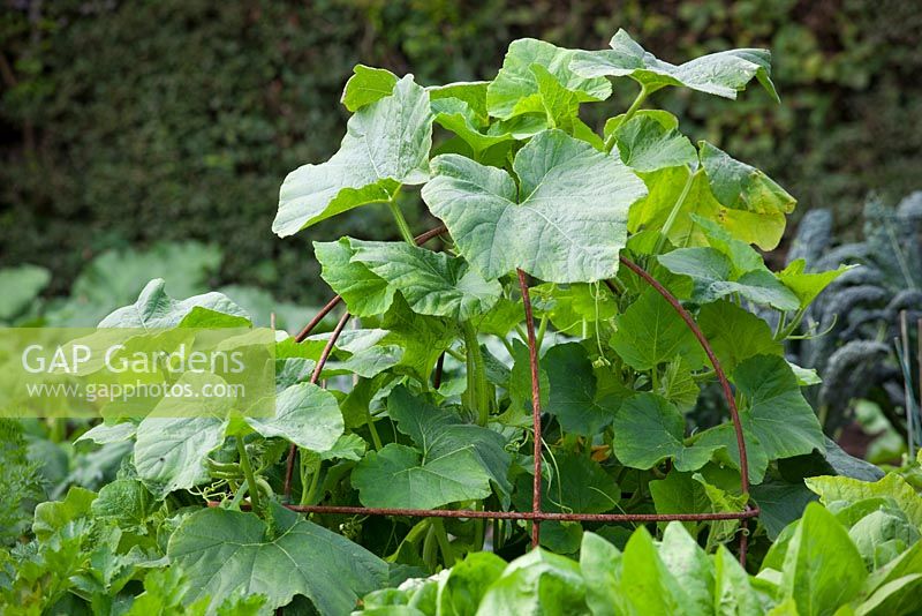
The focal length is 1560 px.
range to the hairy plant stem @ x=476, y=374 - 2.17 m.
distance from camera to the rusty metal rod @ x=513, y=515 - 1.92 m.
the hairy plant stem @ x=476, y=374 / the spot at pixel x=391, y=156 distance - 0.32 m.
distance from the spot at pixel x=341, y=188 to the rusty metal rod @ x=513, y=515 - 0.49 m.
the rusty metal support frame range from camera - 1.92 m.
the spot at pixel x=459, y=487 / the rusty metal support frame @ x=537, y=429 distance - 0.13 m.
